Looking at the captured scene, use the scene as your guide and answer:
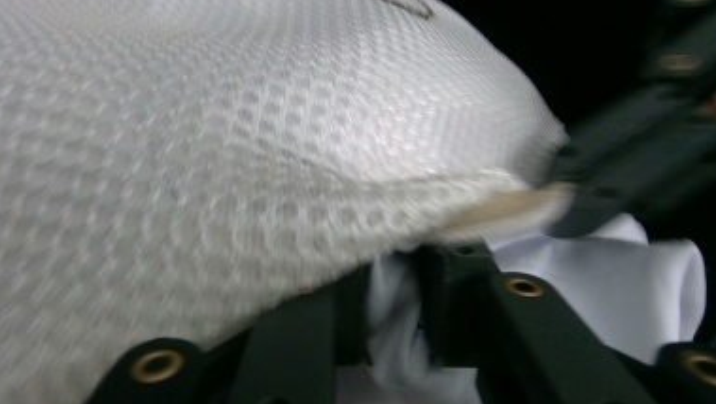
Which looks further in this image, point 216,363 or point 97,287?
point 97,287

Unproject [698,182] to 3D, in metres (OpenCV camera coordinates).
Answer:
(0.082, -0.005, 0.099)

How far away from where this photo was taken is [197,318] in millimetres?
73

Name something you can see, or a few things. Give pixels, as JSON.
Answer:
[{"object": "mesh", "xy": [186, 140]}]

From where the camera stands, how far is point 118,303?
0.290 ft

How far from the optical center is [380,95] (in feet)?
0.35

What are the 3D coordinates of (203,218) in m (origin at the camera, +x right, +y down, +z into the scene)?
(-0.036, 0.004, 0.093)

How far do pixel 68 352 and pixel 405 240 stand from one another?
76 millimetres

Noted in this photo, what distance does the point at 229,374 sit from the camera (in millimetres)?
64

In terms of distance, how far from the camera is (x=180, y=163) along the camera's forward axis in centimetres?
9.6

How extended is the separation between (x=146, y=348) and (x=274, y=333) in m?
0.02

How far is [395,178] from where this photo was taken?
0.272ft

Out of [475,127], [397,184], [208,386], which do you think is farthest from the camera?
[475,127]

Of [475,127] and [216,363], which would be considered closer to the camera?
[216,363]

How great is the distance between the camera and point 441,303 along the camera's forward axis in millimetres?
76

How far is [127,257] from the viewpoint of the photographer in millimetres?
91

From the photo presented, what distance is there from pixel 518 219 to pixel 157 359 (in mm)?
70
